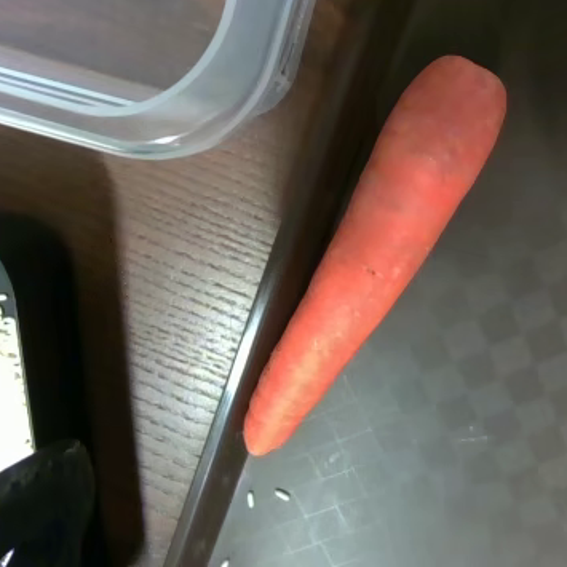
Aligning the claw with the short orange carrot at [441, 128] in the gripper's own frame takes 1.1 in right and 1.9 in up.
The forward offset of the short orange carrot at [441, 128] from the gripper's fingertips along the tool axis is 2.7 in.
